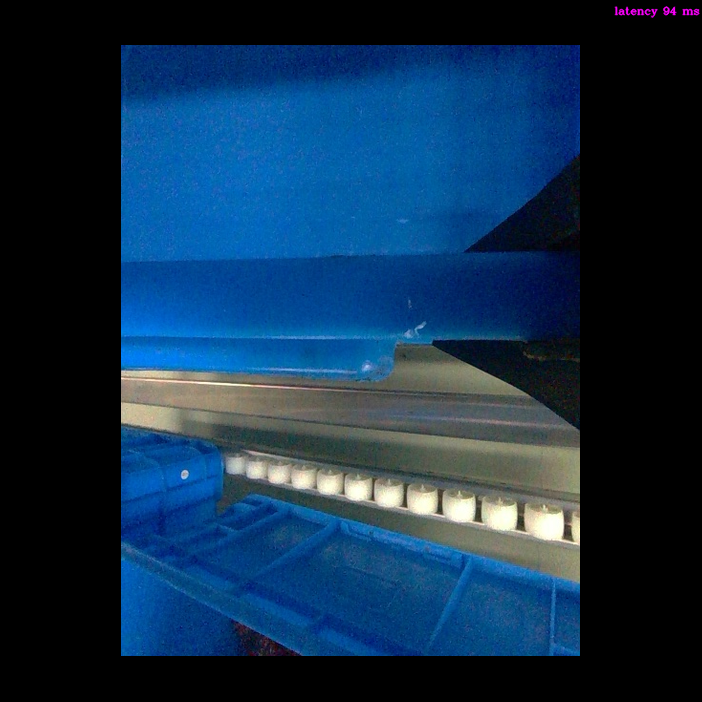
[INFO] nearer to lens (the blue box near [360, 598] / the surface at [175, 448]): The blue box near [360, 598]
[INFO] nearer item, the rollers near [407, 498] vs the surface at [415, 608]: The surface at [415, 608]
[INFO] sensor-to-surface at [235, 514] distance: 17.1 inches
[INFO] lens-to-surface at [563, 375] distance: 2.5 inches
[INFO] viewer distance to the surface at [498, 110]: 8.7 inches
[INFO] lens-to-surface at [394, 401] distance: 13.8 inches
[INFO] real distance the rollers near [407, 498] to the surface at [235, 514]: 7.8 inches
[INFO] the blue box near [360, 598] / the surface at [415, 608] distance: 1.5 inches
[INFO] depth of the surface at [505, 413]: 12.2 inches
